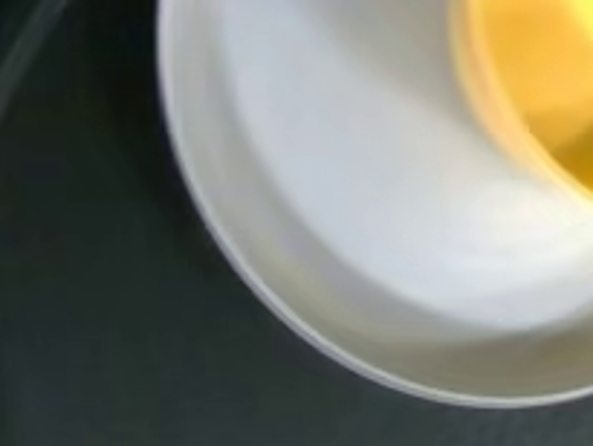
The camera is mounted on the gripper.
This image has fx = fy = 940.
1. Estimate the camera's range to the surface at 446,125. Tell me briefly.
Estimated at 265 mm.
2. Compute the depth of the surface at 154,157 in camera coordinates. Tell me briefly.
That's 256 mm.
3. 140 mm — is the surface at 276,348 closer than that to the camera? Write 1 for yes and 0 for no.
0
4. Has the surface at 472,325 got more than 600 mm of space between it and the camera? Write 1 for yes and 0 for no.
0
5. Where along the depth axis is the surface at 530,41, counting from the camera? Tell me briefly.
About 267 mm.
6. If I'm looking through this camera, how far away is the surface at 30,270? Tell me briefly.
It's roughly 250 mm from the lens.
7. Where along the depth axis is the surface at 209,149, counting from the camera? Tell me briefly.
Around 252 mm.
